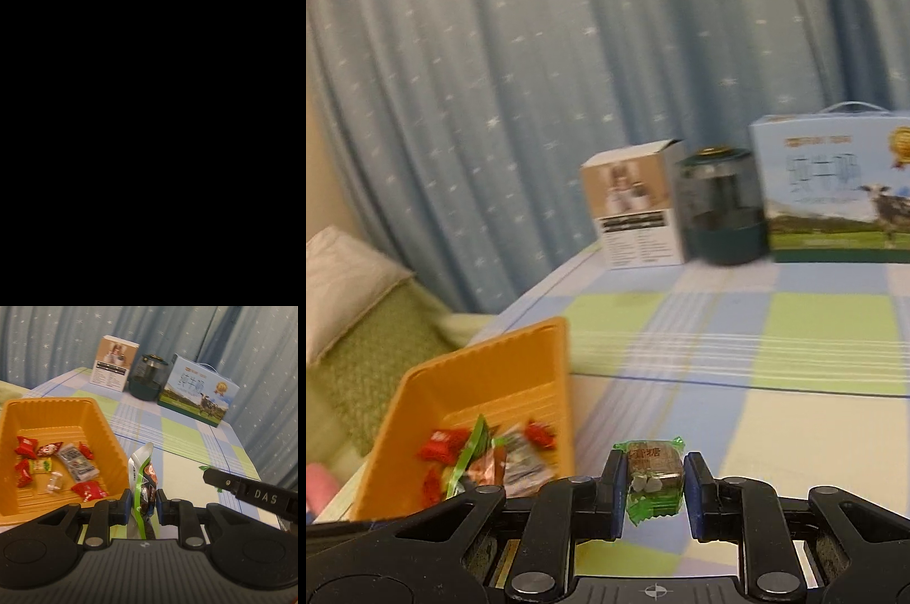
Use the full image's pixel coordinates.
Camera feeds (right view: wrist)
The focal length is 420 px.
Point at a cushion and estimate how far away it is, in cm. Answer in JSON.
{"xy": [321, 287], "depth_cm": 87.1}
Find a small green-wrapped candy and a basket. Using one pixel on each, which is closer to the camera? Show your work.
Small green-wrapped candy: pixel (653, 471), depth: about 13.7 cm
Basket: pixel (522, 360), depth: about 45.5 cm
Comparison: 13.7 < 45.5
Closer to the camera: small green-wrapped candy
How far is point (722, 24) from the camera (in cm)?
58.8
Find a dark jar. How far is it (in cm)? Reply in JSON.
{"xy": [721, 209], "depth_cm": 56.0}
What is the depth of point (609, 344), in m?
0.50
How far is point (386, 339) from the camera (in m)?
1.00
